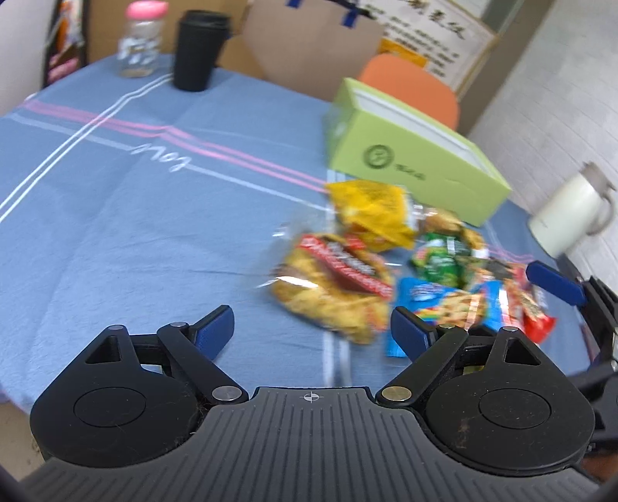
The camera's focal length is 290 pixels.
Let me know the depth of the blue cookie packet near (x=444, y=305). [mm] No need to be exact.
206
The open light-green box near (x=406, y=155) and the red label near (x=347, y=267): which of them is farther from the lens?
open light-green box
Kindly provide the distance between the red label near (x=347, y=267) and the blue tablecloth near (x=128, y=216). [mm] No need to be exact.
184
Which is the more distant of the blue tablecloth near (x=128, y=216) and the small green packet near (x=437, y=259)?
small green packet
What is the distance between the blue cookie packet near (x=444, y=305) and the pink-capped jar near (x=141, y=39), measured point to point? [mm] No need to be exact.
531
